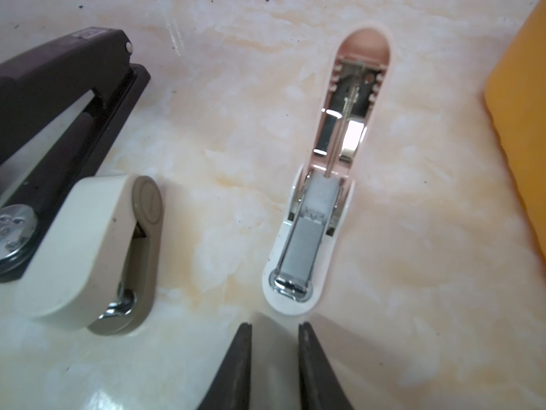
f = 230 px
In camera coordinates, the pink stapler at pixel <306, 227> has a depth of 10.6 cm.
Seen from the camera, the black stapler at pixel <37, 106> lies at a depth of 10.8 cm.
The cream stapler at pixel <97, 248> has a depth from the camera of 7.9 cm.
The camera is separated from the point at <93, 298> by 7.6 cm.
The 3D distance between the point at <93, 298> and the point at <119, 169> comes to 9.0 cm.
